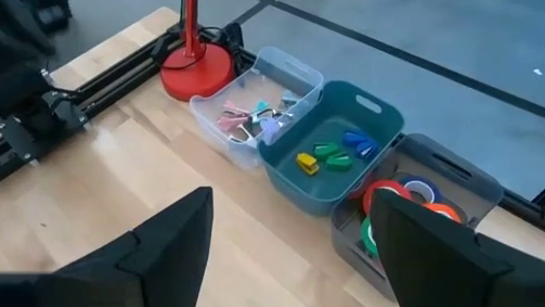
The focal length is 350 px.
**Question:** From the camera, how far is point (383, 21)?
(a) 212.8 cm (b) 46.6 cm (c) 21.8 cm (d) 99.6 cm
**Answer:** a

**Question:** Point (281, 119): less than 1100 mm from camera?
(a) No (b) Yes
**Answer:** b

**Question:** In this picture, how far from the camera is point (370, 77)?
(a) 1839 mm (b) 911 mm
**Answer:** a

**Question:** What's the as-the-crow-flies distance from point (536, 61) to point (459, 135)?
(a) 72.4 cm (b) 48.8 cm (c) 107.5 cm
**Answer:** a

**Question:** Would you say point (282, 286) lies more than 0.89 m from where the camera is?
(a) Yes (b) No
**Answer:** b

